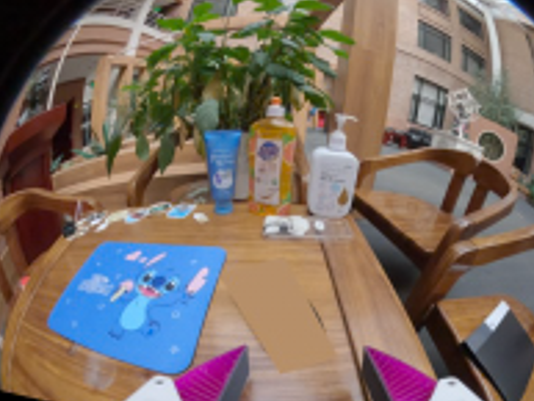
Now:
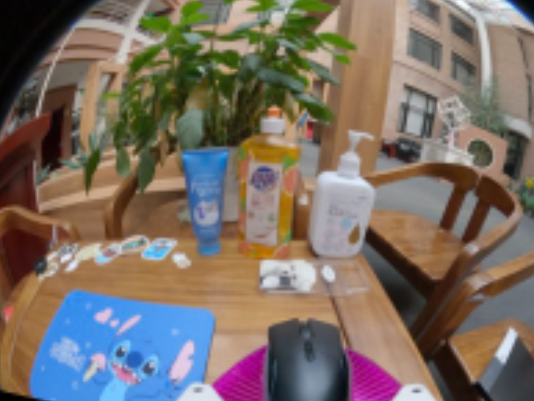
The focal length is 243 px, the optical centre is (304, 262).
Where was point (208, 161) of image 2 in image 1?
[225, 139]
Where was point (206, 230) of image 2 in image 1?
[222, 193]
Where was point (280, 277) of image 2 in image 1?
[280, 227]
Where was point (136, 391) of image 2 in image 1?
[157, 302]
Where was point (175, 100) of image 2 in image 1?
[192, 92]
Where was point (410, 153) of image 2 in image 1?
[421, 143]
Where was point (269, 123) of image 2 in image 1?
[273, 108]
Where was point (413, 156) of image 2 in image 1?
[424, 146]
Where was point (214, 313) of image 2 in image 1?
[226, 250]
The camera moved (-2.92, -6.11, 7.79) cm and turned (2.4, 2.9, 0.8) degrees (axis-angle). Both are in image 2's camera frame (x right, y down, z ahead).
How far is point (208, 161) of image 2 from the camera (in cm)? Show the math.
Match in image 1: (225, 139)
Lens distortion: too large to triangulate
Depth ~ 29.2 cm
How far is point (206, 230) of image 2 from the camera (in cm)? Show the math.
Match in image 1: (222, 193)
Lens distortion: too large to triangulate
Depth ~ 33.6 cm
